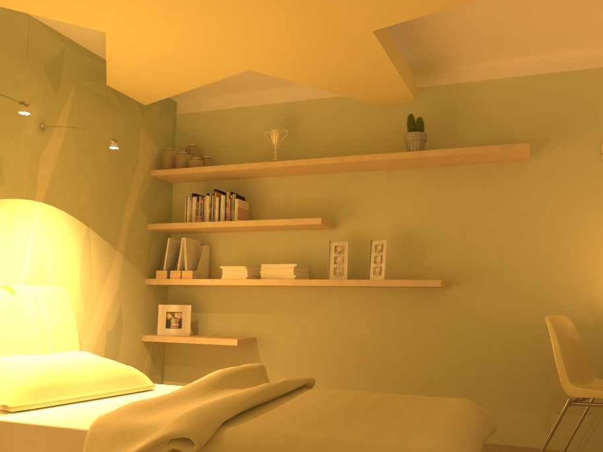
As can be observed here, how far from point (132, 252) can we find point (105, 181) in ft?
1.81

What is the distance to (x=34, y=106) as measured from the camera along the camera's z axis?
330cm

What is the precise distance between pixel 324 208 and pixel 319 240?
23cm

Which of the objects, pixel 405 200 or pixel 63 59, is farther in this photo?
pixel 405 200

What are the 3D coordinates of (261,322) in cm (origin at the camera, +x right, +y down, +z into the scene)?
(-28, 69, 421)

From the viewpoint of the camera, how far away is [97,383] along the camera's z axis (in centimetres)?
264

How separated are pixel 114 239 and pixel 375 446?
8.91 feet

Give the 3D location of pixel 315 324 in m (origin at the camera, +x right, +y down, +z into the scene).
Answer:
(0.10, 0.68, 4.07)

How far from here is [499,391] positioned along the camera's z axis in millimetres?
3616

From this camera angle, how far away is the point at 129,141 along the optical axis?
4.11 m

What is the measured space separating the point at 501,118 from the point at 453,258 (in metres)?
0.96

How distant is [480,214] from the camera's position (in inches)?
149

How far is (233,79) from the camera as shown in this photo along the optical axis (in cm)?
421

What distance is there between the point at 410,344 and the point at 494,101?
1.67 meters

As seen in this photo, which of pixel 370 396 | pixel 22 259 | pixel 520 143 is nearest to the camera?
pixel 370 396

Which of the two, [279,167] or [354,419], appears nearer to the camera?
[354,419]

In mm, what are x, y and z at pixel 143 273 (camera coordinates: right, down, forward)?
(-1134, 338, 4220)

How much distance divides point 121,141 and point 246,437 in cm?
275

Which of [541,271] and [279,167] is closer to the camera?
[541,271]

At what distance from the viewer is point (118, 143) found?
3992mm

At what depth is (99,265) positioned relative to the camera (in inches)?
149

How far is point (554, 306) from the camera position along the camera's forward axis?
357 centimetres

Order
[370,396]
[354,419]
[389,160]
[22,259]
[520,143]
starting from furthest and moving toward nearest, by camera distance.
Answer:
[389,160], [520,143], [22,259], [370,396], [354,419]
